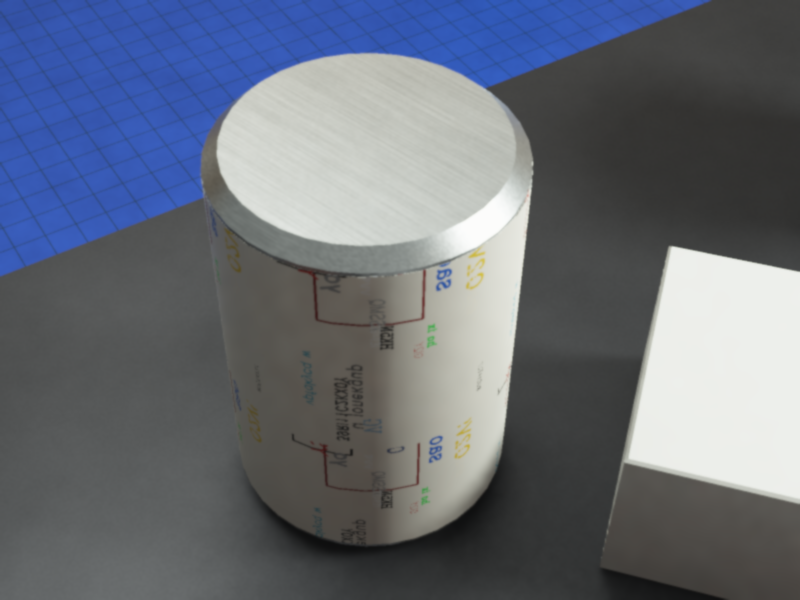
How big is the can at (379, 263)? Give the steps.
Physical span ≈ 12.6 cm
Endpoints: (350, 54), (419, 537)
Span in the image = √((419 - 350)² + (537 - 54)²) = 488 px
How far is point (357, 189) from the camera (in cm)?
26.5
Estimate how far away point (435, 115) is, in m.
0.282
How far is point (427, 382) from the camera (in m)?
0.283
